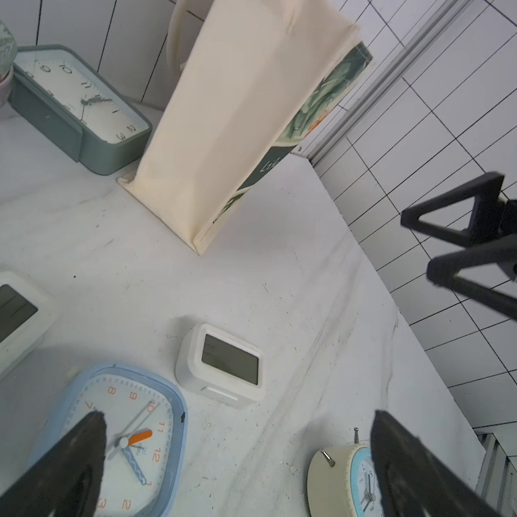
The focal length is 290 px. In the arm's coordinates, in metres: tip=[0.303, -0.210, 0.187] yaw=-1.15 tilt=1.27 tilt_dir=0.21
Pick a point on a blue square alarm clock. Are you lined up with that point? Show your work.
Blue square alarm clock: pixel (125, 443)
Going straight down, the gripper lands at: (92, 484)
Error right in the image ~ 0.007 m
Error up in the image ~ 0.018 m
Image right, in the arm's axes = (cos(yaw), sin(yaw)) = (cos(-1.15), sin(-1.15)) = (0.408, -0.913)
Image up, in the arm's axes = (-sin(yaw), cos(yaw)) = (0.913, 0.408)
Move = error right * image right + error up * image up = 0.007 * (0.408, -0.913) + 0.018 * (0.913, 0.408) = (0.019, 0.001) m
Target = tip + move = (0.303, -0.210) + (0.019, 0.001) = (0.322, -0.209) m
Distance to move = sqrt(0.019**2 + 0.001**2) = 0.019 m
Lined up (within 0.02 m)? 0.019 < 0.02, so yes
